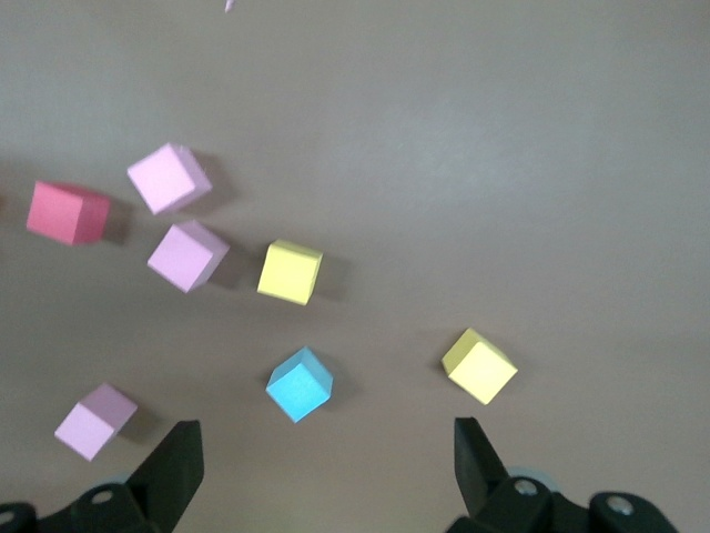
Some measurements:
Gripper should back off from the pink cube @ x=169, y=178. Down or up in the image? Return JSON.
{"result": "down"}
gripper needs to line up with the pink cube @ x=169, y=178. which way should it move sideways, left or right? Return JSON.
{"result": "left"}
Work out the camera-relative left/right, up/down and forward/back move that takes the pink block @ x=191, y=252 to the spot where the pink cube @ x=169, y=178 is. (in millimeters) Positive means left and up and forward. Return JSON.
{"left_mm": 24, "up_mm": 87, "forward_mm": -8}
